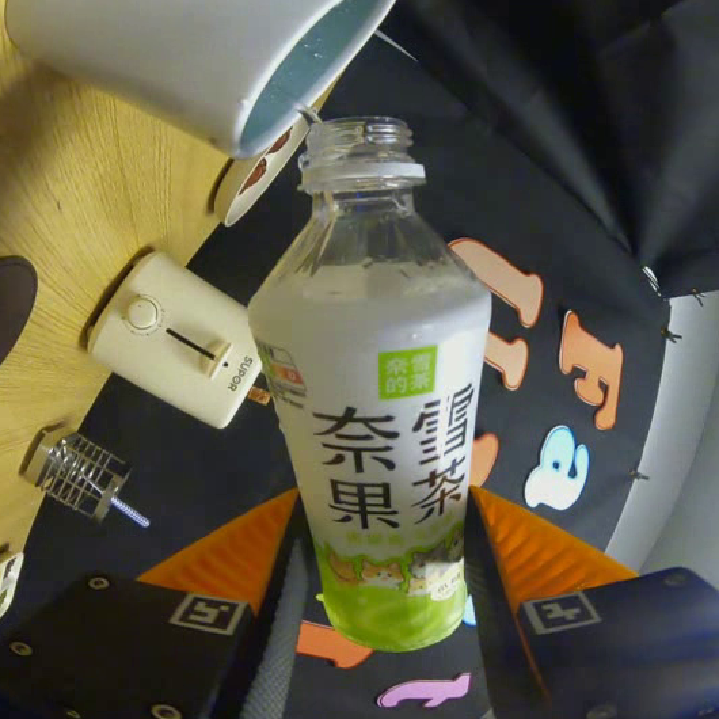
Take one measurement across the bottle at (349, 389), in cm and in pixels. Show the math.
Physical span ≈ 4.8 cm
Opposite edges: (275, 409), (481, 356)
Span in pixels = √((481 - 275)² + (409 - 356)²) = 213 px
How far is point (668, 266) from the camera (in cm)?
135.3
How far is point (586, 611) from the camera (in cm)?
6.1
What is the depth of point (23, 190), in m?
0.13
